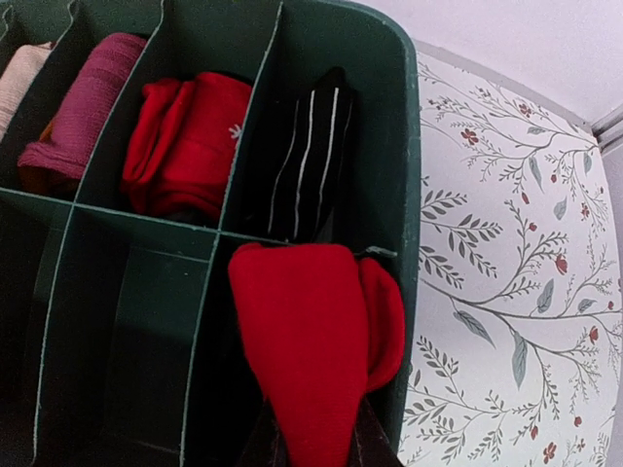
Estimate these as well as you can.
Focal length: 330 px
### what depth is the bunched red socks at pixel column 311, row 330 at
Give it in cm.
8.0

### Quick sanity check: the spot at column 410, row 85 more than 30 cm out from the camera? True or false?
false

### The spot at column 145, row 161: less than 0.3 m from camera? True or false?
true

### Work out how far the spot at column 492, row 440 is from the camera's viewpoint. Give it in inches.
6.6

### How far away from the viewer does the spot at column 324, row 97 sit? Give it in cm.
15.9

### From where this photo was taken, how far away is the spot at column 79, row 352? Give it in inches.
4.5

